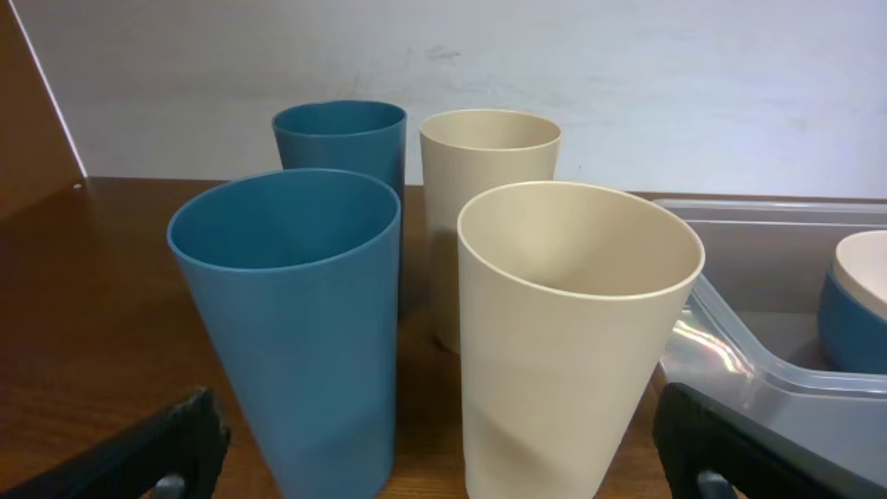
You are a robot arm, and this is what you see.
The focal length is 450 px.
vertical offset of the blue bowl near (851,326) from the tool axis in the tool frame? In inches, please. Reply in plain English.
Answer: For the arm to point straight at the blue bowl near (851,326), its up/down shift in the end effector's frame is 4.2 inches down.
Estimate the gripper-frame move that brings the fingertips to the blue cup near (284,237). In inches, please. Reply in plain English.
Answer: The fingertips will meet the blue cup near (284,237) after a gripper-frame move of 3.2 inches left, 0.9 inches down and 5.4 inches forward.
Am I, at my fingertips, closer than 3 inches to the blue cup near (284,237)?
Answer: no
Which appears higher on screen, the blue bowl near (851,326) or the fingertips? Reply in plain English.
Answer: The blue bowl near (851,326) is higher in the photo.
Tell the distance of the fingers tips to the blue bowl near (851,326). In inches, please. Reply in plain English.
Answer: Right now, the blue bowl near (851,326) is 13.7 inches from the gripper tips.
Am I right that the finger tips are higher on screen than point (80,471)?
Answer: Yes.
